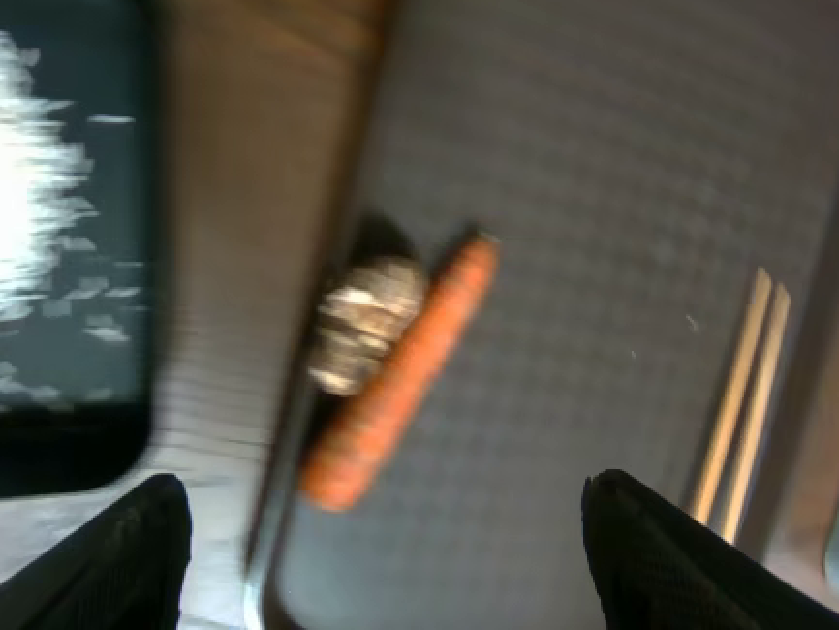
(1) How much should the hand move in the plane perpendicular to the gripper's axis to point right at the black tray seen at (636, 99)? Roughly is fine.
Solution: Right: 12 centimeters, then up: 2 centimeters
(2) How far away along the pointing direction is the orange carrot-like stick seen at (355, 446) from the gripper fingertips? Roughly is fine.
Solution: About 13 centimeters
(3) Robot self-check: advance 50 centimeters in gripper direction; still short of the black tray seen at (636, 99)?
Solution: No
